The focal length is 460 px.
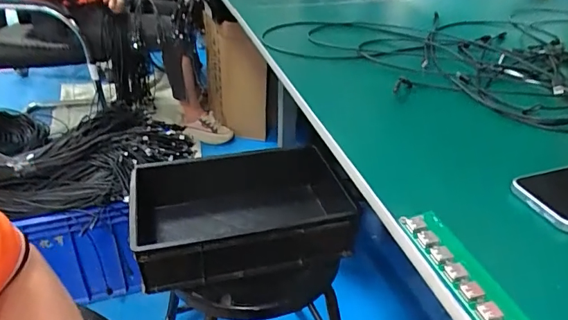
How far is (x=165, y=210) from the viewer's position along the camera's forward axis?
0.883 m

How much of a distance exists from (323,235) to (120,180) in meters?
0.574

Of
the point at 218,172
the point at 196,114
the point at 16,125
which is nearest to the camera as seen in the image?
the point at 218,172

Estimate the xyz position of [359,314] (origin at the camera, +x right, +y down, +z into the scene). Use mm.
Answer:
(252, 514, 1539)

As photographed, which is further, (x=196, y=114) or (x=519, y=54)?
(x=196, y=114)

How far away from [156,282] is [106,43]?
3.938 ft

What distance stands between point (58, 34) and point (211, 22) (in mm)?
523

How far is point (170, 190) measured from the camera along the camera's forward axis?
89.8cm

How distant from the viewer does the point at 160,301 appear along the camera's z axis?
4.387 ft

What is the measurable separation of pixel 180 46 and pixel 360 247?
944 millimetres

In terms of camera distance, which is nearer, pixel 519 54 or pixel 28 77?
pixel 519 54

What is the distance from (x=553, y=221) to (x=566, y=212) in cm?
1.7

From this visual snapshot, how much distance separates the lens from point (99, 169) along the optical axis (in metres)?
1.114

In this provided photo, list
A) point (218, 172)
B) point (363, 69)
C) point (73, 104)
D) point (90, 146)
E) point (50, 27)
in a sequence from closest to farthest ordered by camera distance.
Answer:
point (363, 69), point (218, 172), point (90, 146), point (50, 27), point (73, 104)

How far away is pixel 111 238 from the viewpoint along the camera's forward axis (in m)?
1.159

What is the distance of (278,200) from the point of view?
3.107ft

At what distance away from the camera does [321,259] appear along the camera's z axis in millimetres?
790

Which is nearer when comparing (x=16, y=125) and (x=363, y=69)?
(x=363, y=69)

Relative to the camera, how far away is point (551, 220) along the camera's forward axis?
428mm

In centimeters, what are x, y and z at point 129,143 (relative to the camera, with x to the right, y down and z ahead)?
(-37.6, -4.1, 112.9)

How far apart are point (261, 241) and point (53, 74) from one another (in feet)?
7.187

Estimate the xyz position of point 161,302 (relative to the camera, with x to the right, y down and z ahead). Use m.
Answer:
(-0.354, 0.410, 1.336)

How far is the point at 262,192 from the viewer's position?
941 millimetres
